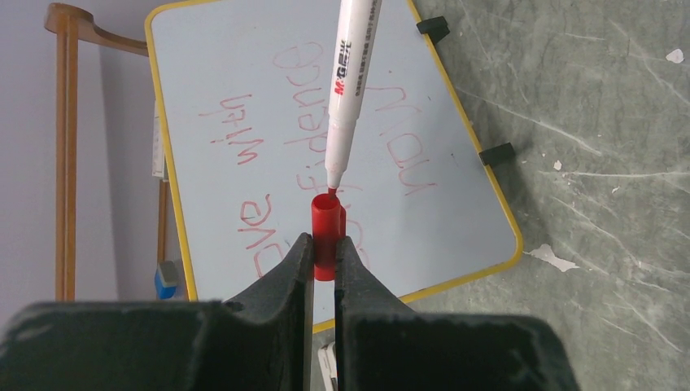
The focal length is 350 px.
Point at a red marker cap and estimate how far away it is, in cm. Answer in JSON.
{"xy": [327, 232], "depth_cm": 13.1}
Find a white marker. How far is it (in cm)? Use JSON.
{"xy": [352, 81], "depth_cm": 9.8}
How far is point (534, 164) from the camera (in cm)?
32.2
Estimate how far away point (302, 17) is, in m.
0.37
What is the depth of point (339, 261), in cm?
10.8
